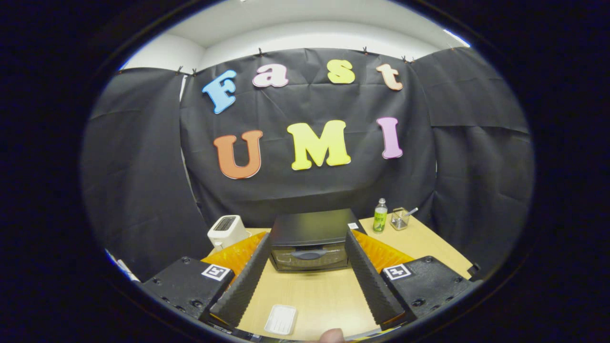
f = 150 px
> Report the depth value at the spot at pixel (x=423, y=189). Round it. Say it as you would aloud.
Ninety-one centimetres
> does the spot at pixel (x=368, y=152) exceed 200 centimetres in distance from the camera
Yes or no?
No
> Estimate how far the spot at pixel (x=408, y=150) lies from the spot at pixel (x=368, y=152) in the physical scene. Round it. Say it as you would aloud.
Thirty-three centimetres
